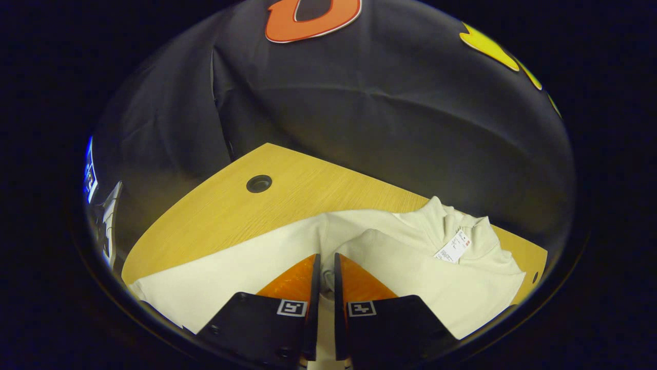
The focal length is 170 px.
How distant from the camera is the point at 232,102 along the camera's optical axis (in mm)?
427

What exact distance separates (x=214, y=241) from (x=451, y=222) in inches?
16.05

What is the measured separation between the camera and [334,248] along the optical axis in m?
0.204

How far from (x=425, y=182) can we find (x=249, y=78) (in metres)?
0.544

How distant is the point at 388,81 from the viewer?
0.201 meters

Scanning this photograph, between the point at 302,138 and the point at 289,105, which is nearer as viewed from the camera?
the point at 289,105

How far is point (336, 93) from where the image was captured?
0.871 feet

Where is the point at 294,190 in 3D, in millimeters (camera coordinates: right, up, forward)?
(-67, -4, 308)

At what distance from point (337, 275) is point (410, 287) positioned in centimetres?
12.2

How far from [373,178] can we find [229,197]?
306 mm

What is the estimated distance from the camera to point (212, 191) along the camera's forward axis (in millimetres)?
296

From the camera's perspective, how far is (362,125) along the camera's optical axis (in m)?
0.286

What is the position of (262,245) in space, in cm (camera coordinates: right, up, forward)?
(-9.5, -9.1, 20.7)

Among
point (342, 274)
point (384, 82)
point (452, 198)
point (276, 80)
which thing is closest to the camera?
point (342, 274)

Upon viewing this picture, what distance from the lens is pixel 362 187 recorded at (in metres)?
0.322

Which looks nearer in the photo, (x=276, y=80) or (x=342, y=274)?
(x=342, y=274)

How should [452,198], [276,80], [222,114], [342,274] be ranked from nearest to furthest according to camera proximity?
[342,274], [452,198], [276,80], [222,114]

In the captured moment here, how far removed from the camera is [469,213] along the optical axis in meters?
0.254

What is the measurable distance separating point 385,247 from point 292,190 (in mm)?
203

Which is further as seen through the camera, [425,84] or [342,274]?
[425,84]

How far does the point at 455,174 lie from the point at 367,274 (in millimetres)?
261

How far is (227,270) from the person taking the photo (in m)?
0.172

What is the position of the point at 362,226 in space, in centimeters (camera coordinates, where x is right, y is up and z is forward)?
(4.9, -6.4, 23.7)
